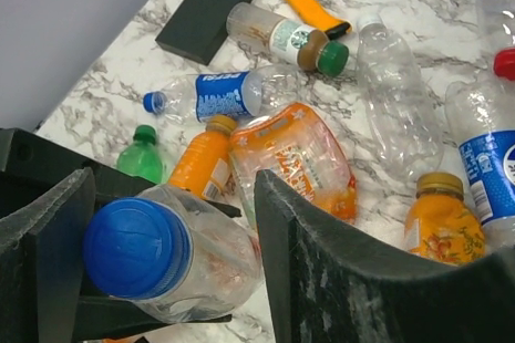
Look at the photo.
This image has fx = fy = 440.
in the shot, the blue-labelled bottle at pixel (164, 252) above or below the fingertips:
below
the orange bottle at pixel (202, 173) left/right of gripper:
right
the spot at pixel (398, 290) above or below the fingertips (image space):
below
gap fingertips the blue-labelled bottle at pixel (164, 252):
3.7 centimeters
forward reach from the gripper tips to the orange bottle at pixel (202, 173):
19.8 centimeters
